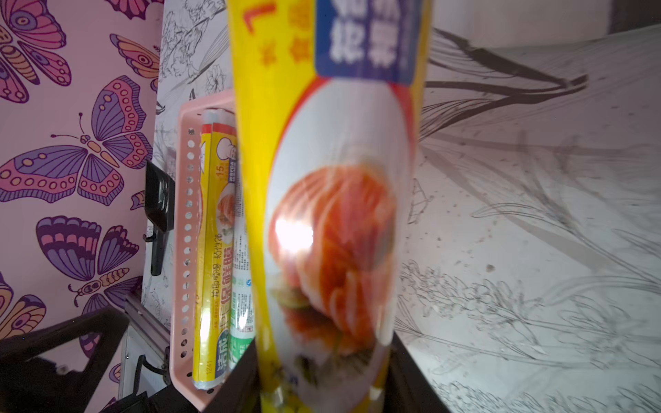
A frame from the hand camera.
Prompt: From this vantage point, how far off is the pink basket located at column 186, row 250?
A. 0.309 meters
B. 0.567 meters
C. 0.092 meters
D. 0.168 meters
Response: A.

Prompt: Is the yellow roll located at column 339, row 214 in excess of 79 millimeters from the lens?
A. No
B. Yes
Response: A.

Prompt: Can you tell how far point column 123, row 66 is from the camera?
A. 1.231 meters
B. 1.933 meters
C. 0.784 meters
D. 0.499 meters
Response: D.

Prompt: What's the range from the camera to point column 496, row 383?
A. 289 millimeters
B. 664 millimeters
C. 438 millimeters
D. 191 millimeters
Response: D.

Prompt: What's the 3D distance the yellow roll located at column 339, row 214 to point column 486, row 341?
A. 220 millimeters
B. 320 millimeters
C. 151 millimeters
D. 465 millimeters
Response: A.

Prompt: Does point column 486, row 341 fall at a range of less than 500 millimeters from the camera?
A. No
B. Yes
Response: B.

